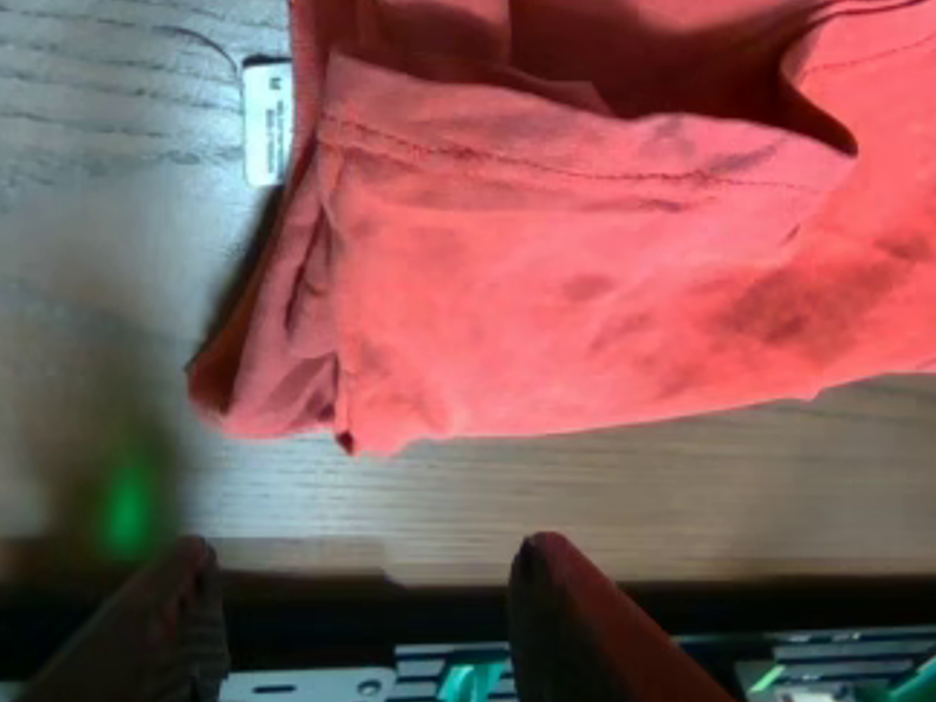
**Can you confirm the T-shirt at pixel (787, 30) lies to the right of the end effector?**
Yes.

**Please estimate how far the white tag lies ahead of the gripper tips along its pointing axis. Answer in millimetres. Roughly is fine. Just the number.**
122

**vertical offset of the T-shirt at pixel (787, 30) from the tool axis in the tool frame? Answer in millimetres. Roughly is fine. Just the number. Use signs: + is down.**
-29

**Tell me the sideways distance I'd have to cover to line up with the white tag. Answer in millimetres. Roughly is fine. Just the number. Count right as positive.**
-20

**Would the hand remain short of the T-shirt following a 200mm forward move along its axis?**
No.

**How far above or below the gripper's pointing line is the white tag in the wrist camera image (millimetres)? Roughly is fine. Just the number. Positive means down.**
-19

